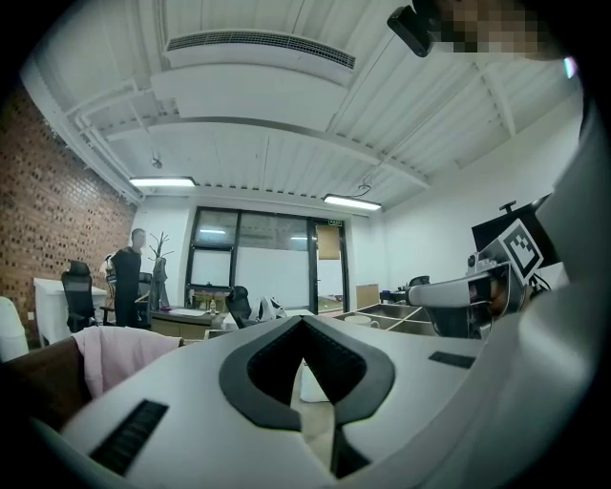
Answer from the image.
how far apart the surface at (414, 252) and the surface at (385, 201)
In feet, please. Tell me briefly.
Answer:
About 5.1ft apart.
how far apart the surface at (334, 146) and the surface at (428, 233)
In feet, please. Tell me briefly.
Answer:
About 9.4ft apart.
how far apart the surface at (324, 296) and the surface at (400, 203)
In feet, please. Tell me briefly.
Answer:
About 10.5ft apart.
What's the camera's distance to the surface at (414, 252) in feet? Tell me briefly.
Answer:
Estimated at 9.9ft.
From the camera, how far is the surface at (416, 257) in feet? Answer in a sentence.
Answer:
It's roughly 9.7ft from the lens.
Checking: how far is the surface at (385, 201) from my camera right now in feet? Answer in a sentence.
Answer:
It's 11.9ft away.
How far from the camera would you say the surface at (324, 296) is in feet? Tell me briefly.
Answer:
Roughly 11.1ft from the viewpoint.
